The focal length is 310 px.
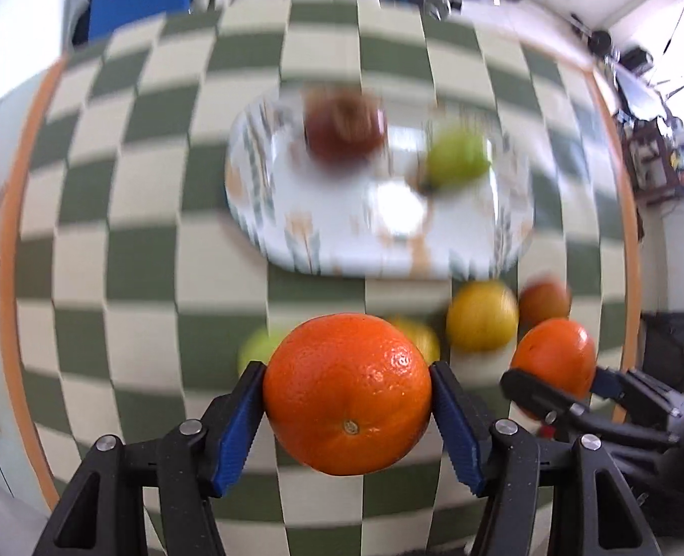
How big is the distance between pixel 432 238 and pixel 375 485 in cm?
23.5

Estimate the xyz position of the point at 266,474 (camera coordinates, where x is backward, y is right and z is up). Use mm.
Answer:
(-232, -69, -177)

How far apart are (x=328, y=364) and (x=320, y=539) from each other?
0.285m

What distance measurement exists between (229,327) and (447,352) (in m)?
0.188

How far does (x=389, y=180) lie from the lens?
0.809 feet

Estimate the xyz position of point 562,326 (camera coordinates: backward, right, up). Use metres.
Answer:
(-0.150, 0.133, -0.028)

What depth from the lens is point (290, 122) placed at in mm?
230

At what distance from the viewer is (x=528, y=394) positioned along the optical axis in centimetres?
14.8

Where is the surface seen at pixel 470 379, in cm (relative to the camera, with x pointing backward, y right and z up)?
(-26.0, 12.0, -9.4)

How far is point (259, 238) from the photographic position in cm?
21.5

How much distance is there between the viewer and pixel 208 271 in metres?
0.232

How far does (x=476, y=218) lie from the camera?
0.255 meters

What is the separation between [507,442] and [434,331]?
0.194m

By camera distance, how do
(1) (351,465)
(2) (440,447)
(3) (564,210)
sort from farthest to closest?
(3) (564,210), (2) (440,447), (1) (351,465)

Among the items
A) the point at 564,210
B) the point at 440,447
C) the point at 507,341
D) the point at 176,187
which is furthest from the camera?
the point at 564,210

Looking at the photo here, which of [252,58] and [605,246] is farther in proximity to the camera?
[605,246]

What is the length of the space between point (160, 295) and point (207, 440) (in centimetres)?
19.7

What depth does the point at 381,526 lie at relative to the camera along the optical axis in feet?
0.801

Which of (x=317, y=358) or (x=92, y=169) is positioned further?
(x=92, y=169)

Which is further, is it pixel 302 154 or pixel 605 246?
pixel 605 246

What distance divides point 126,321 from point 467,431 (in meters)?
0.267

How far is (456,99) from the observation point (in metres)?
0.267

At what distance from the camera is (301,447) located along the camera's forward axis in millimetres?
90
